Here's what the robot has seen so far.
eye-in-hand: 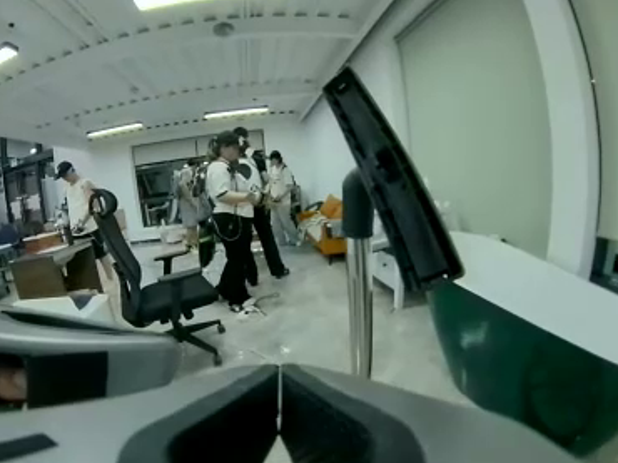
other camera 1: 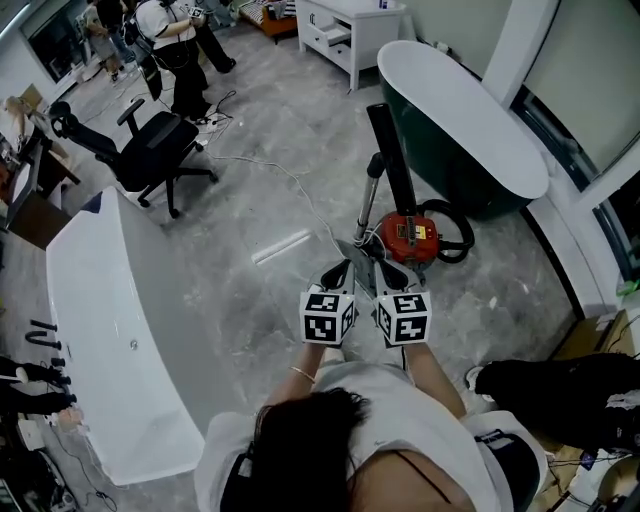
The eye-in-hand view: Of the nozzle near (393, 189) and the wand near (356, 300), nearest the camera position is the nozzle.
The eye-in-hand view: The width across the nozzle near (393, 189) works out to 2 in.
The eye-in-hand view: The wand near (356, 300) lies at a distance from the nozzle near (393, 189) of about 6 in.
